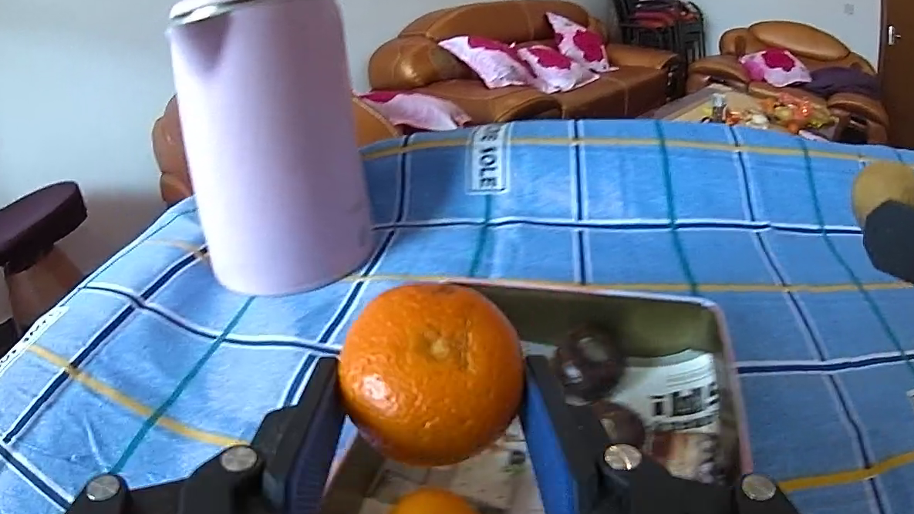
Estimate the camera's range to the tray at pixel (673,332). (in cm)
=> 22.0 cm
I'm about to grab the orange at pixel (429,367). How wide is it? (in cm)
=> 4.2 cm
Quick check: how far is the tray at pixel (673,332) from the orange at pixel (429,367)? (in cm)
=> 17.6 cm
